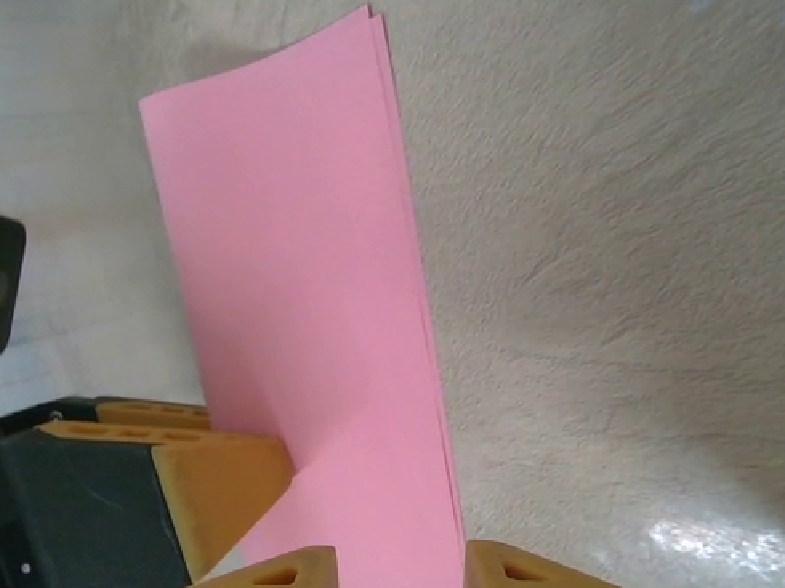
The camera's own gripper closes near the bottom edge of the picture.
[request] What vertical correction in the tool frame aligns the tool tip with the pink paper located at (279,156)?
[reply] 4.3 cm up
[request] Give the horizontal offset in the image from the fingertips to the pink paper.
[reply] 3.2 cm left
